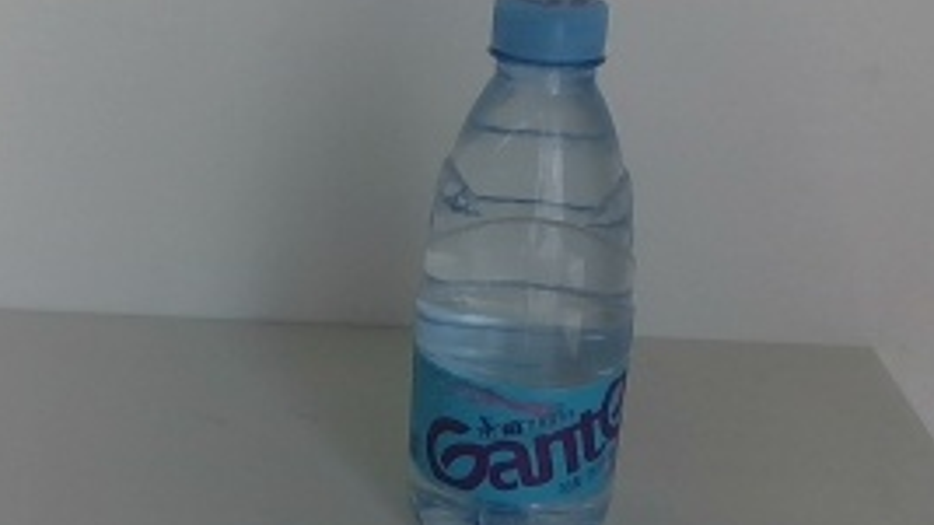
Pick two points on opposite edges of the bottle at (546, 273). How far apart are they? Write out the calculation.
Real span ≈ 6.3 cm
Edge pixels: (423, 269), (630, 277)
Apparent span = √((630 - 423)² + (277 - 269)²) = 207 px
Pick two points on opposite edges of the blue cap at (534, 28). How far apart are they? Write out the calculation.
Real span ≈ 3.3 cm
Edge pixels: (494, 28), (606, 28)
Apparent span = 606 - 494 = 112 px
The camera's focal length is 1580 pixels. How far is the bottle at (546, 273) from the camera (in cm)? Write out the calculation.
Depth = focal length × real span / apparent span = 1580 × 6.3 / 207 = 48.1 cm
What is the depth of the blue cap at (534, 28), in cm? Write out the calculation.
Depth = focal length × real span / apparent span = 1580 × 3.3 / 112 = 46.6 cm
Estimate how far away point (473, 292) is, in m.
0.474
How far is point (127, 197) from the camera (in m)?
0.634
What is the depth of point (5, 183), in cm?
62.8
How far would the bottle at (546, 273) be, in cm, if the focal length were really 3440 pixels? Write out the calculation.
Depth = focal length × real span / apparent span = 3440 × 6.3 / 207 = 104.7 cm
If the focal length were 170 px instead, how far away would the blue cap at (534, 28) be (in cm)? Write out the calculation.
Depth = focal length × real span / apparent span = 170 × 3.3 / 112 = 5.0 cm
